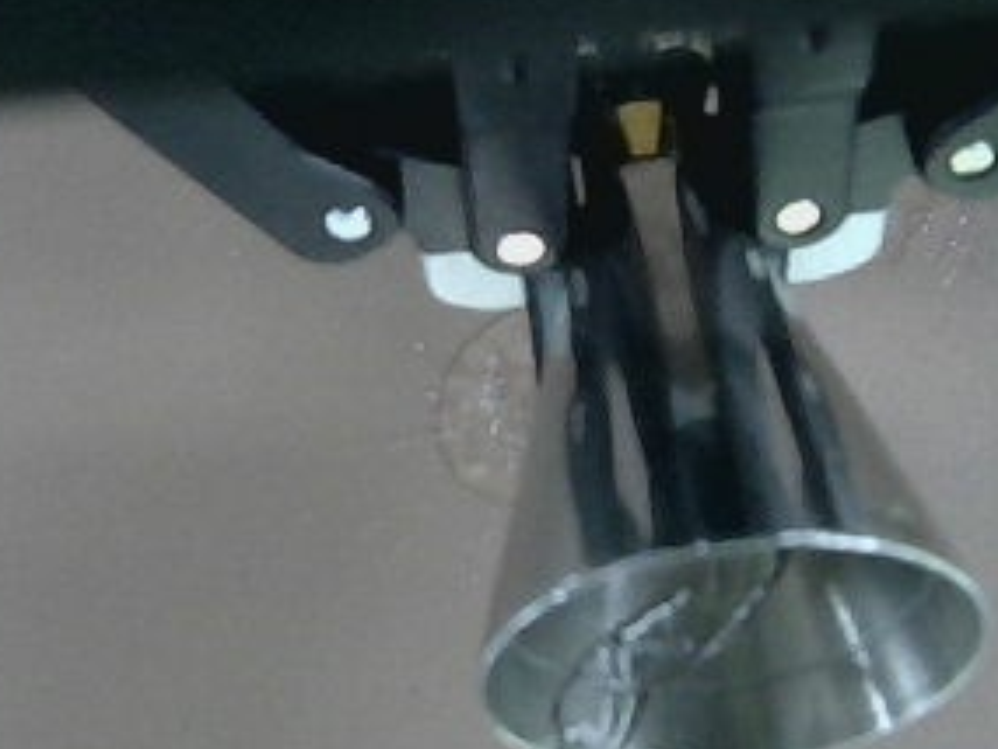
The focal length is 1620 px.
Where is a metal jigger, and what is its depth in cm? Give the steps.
Location: (744, 488)
Endpoints: (495, 604), (846, 393)
Size in pixels = sqrt((846 - 495)^2 + (604 - 393)^2) = 410 px
True size ≈ 4.2 cm
Depth = focal length * true size / size in pixels = 1620 * 4.2 / 410 = 16.6 cm
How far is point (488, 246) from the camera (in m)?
0.174
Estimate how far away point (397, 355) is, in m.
0.337
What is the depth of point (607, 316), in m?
0.173
